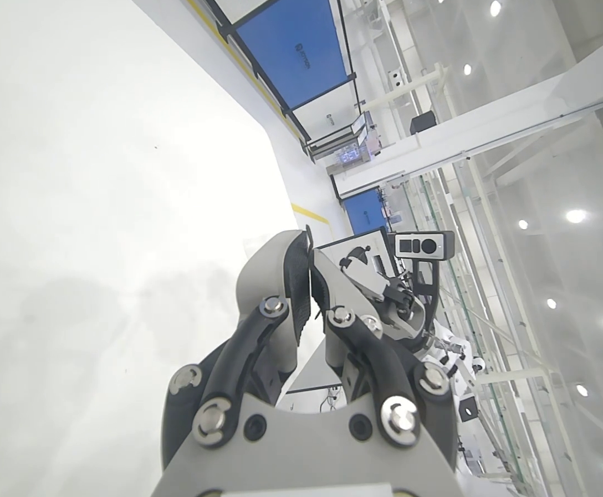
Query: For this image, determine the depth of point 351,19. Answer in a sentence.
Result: From where the picture was taken, point 351,19 is about 451.0 centimeters away.
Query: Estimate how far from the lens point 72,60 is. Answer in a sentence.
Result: Point 72,60 is at a depth of 22.8 centimeters.
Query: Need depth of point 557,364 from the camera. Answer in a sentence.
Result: The distance between the camera and point 557,364 comes out to 373.4 centimeters.
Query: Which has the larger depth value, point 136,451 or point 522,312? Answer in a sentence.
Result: Of point 136,451 and point 522,312, the camera is farther from point 522,312.
